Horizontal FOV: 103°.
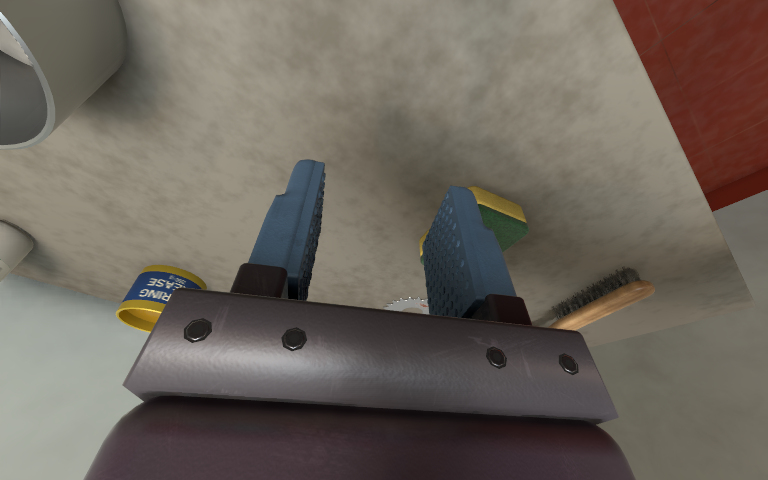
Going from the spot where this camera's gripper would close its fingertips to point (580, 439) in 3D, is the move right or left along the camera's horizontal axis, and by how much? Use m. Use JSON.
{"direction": "right", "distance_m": 0.039}

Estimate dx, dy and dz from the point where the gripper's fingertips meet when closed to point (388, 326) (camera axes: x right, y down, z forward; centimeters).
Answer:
(0.3, 3.2, -6.4)

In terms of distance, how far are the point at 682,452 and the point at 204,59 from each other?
1818 mm

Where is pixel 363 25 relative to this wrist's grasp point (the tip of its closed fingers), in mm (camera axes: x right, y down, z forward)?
(-11, -117, 54)

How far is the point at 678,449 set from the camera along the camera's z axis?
1.165 metres

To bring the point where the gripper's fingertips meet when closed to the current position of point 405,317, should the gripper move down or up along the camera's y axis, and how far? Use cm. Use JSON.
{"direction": "down", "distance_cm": 3.1}

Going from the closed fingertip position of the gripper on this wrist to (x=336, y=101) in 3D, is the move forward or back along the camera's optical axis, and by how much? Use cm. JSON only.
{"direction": "forward", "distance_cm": 9.1}

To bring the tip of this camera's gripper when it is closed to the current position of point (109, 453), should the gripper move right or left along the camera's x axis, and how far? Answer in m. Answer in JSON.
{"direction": "left", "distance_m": 0.038}

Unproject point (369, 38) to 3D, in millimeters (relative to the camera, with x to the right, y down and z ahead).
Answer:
(-9, -125, 190)

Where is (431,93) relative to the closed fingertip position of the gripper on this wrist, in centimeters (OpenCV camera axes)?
(3.5, -9.0, 8.5)

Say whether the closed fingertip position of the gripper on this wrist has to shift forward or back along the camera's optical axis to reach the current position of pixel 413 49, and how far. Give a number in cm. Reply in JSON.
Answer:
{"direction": "forward", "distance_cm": 6.4}

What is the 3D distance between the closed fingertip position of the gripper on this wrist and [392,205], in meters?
0.172

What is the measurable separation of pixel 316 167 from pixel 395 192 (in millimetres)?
182

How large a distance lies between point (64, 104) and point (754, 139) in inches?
78.11

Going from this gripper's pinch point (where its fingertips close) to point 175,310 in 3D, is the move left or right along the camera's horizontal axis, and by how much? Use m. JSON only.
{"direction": "left", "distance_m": 0.039}

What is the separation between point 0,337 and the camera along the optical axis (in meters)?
0.387

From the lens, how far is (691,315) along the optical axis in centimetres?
46.6

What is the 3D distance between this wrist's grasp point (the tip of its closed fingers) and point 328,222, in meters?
0.200

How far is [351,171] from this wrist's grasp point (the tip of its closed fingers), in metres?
0.150

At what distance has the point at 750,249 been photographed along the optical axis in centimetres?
125.0
